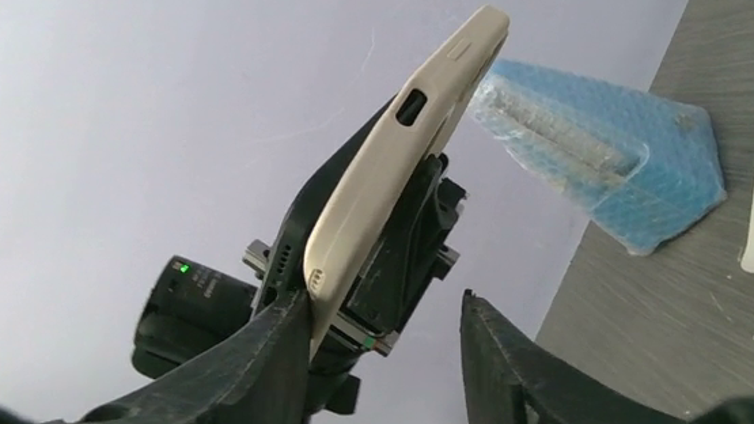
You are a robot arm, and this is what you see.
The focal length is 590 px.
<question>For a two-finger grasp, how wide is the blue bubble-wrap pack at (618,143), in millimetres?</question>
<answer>About 107 millimetres</answer>
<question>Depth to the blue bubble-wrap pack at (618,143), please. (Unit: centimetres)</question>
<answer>About 46.1 centimetres</answer>
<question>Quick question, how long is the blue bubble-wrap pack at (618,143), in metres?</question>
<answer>About 0.193 metres</answer>
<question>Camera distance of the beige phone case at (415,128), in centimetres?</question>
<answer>About 15.9 centimetres</answer>
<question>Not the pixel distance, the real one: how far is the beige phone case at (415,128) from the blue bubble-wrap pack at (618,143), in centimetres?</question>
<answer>About 35.0 centimetres</answer>
